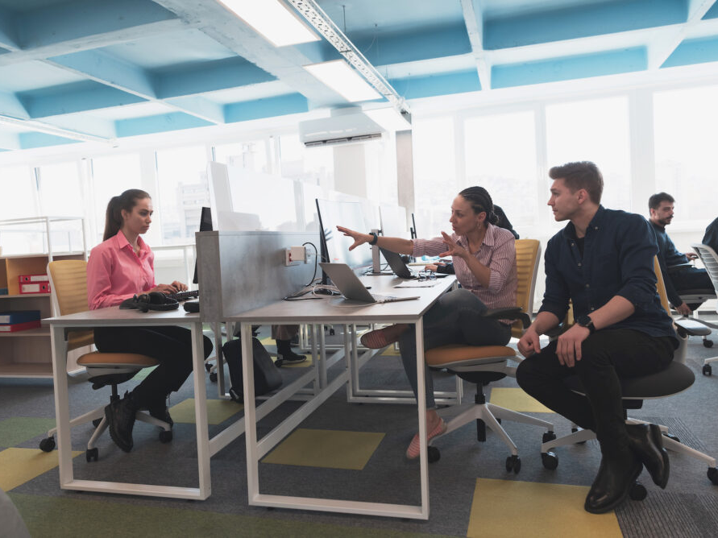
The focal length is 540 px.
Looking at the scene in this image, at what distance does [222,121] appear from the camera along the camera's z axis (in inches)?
280

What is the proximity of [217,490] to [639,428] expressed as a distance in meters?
1.53

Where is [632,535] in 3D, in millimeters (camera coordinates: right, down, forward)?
(818, 795, 1612)

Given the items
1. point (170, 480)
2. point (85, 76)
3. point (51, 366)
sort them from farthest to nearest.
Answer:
point (85, 76), point (51, 366), point (170, 480)

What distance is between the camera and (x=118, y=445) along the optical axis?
2.48 meters

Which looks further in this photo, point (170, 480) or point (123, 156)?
point (123, 156)

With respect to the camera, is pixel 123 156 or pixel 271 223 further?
pixel 123 156

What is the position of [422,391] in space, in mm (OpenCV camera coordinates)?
(213, 411, 1798)

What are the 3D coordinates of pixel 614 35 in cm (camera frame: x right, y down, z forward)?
(236, -216, 499)

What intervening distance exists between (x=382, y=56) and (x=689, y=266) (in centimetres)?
340

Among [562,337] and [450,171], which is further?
[450,171]

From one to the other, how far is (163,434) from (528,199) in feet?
17.6

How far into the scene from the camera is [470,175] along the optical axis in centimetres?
694

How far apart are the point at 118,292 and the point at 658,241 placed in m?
3.90

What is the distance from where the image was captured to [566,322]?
249cm

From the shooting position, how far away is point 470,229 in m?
2.62

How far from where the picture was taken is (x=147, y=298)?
2175 mm

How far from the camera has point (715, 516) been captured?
169 cm

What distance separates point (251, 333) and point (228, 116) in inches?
231

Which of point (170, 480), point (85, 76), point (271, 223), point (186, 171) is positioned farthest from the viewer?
point (186, 171)

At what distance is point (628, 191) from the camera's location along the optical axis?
637 cm

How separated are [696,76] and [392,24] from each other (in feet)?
11.9

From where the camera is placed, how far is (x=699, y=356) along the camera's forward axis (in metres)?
3.92
